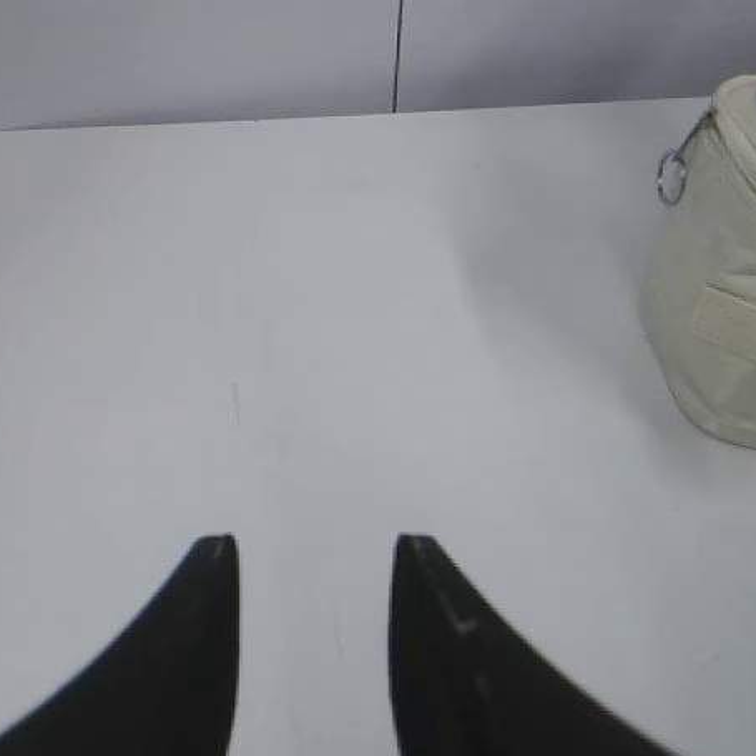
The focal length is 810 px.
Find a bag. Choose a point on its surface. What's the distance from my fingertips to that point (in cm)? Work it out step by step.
Where the fingertips would meet: at (312, 613), depth ≈ 12.0 cm
Bag: at (743, 298), depth ≈ 40.4 cm
Forward = object depth − fingertip depth = 40.4 − 12.0 = 28.4 cm
Right of the fingertips ≈ 21.7 cm
Down from the fingertips ≈ -7.1 cm
Straight-line distance = √(forward² + right² + down²) = √(28.4² + 21.7² + (-7.1)²) = 36.4 cm
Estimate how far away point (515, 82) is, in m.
0.748
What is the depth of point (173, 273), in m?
0.574
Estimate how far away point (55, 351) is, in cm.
52.2
